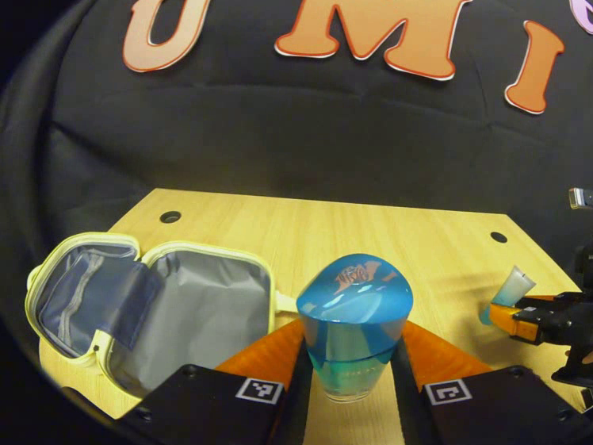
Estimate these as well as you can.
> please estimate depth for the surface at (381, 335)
0.090 m
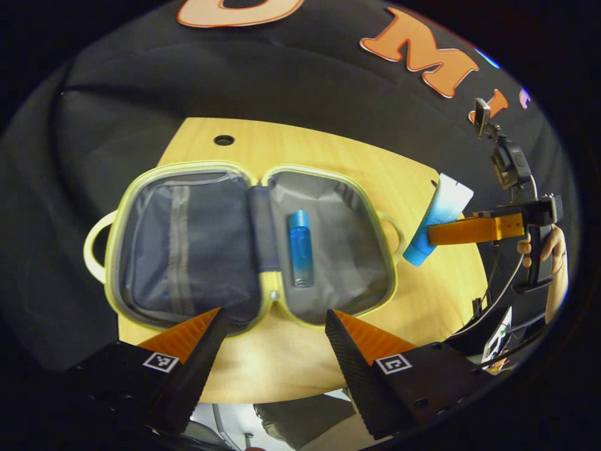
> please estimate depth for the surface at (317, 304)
0.309 m
